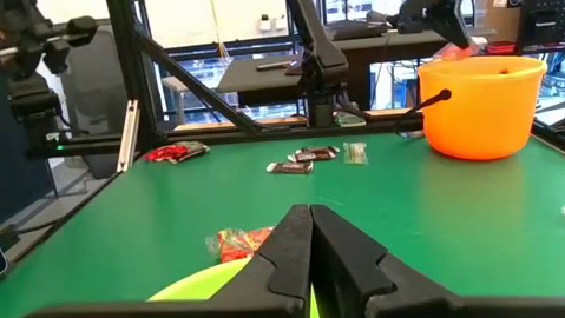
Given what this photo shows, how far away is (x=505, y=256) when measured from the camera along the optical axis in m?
0.365

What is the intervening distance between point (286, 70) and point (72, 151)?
0.620 meters

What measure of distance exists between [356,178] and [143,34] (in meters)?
0.483

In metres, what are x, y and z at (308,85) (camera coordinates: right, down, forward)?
(0.049, -0.138, 0.721)

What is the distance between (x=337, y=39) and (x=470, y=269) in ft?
2.838

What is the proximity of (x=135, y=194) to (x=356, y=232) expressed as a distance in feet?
1.821

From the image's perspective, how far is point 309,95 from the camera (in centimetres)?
73.0

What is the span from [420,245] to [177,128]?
1.919ft

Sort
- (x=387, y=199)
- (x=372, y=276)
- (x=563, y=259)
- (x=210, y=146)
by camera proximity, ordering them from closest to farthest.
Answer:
(x=372, y=276) → (x=563, y=259) → (x=387, y=199) → (x=210, y=146)

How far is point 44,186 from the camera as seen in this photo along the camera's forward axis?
8.413ft

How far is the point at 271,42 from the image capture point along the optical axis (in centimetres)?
320.4

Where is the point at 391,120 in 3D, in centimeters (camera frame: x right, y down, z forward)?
(21.1, -7.5, 74.9)

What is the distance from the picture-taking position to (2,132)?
7.462 feet

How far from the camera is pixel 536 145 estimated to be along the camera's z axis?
61.4cm

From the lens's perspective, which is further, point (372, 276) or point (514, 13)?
point (514, 13)

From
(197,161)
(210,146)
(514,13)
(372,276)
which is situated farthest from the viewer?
(514,13)

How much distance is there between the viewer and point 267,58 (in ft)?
4.746

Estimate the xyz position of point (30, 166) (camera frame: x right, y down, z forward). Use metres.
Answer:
(-1.648, 0.051, 2.463)

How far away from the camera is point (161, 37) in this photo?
3.200 m

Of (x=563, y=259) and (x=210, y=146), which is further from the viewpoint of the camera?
(x=210, y=146)

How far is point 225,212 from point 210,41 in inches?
116.15

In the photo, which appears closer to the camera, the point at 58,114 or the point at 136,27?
the point at 136,27

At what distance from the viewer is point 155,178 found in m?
0.637
